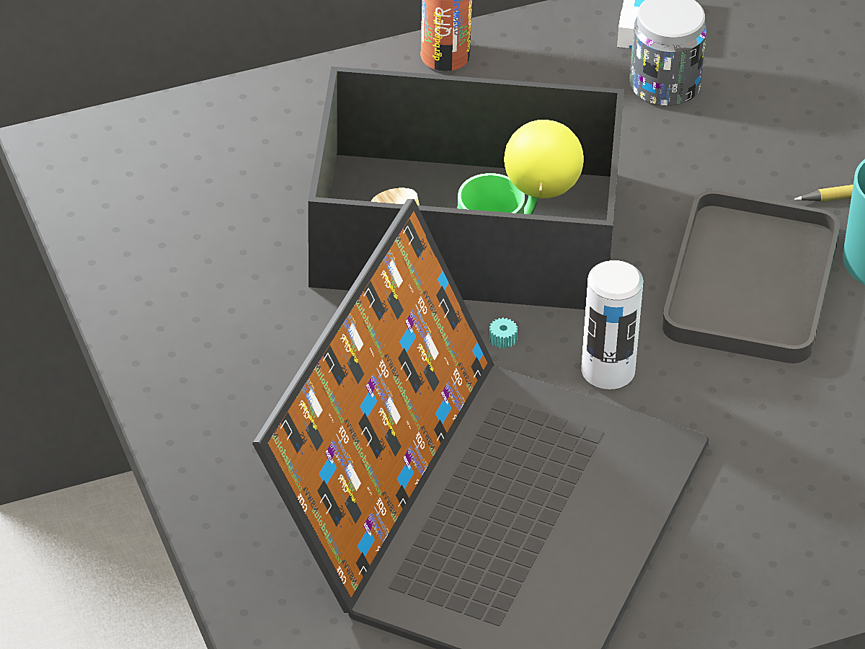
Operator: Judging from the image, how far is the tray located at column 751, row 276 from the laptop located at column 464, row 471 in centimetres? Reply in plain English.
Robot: Roughly 40 centimeters.
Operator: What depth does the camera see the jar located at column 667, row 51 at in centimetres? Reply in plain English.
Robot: 362 centimeters or so.
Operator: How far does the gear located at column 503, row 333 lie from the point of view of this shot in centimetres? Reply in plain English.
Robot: Around 342 centimeters.
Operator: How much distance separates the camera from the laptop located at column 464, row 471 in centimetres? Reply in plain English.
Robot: 329 centimeters or so.
